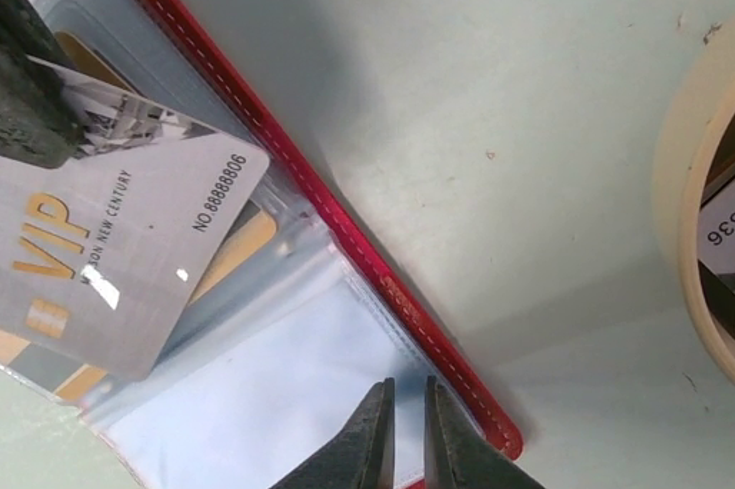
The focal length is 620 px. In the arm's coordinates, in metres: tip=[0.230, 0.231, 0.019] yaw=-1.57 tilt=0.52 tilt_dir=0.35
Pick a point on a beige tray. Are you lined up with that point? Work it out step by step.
Beige tray: at (701, 159)
Where the gripper would land: (414, 378)
Error right in the image: about 0.048 m
Error up in the image: about 0.063 m
Image right, in the arm's axes = (cos(yaw), sin(yaw)) = (cos(-1.57), sin(-1.57)) = (0.001, -1.000)
Image up, in the arm's axes = (-sin(yaw), cos(yaw)) = (1.000, 0.001)
Move = error right * image right + error up * image up = 0.048 * (0.001, -1.000) + 0.063 * (1.000, 0.001) = (0.063, -0.048) m
Target = tip + move = (0.230, 0.231) + (0.063, -0.048) = (0.293, 0.183) m
Distance to move = sqrt(0.063^2 + (-0.048)^2) = 0.079 m
Lined up (within 0.02 m)? 0.079 >= 0.02, so no
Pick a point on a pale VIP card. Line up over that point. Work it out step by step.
Pale VIP card: at (69, 249)
Where the gripper would land: (414, 378)
Error right in the image: about -0.069 m
Error up in the image: about 0.038 m
Image right, in the arm's axes = (cos(yaw), sin(yaw)) = (cos(-1.57), sin(-1.57)) = (0.001, -1.000)
Image up, in the arm's axes = (-sin(yaw), cos(yaw)) = (1.000, 0.001)
Move = error right * image right + error up * image up = -0.069 * (0.001, -1.000) + 0.038 * (1.000, 0.001) = (0.038, 0.069) m
Target = tip + move = (0.230, 0.231) + (0.038, 0.069) = (0.268, 0.300) m
Distance to move = sqrt(0.038^2 + 0.069^2) = 0.079 m
Lined up before moving (within 0.02 m)? 0.079 >= 0.02, so no
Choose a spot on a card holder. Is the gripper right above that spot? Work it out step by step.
Card holder: at (305, 325)
Where the gripper would land: (414, 378)
Error right in the image: about -0.026 m
Error up in the image: about 0.015 m
Image right, in the arm's axes = (cos(yaw), sin(yaw)) = (cos(-1.57), sin(-1.57)) = (0.001, -1.000)
Image up, in the arm's axes = (-sin(yaw), cos(yaw)) = (1.000, 0.001)
Move = error right * image right + error up * image up = -0.026 * (0.001, -1.000) + 0.015 * (1.000, 0.001) = (0.015, 0.026) m
Target = tip + move = (0.230, 0.231) + (0.015, 0.026) = (0.245, 0.257) m
Distance to move = sqrt(0.015^2 + 0.026^2) = 0.030 m
Lined up (within 0.02 m)? 0.030 >= 0.02, so no
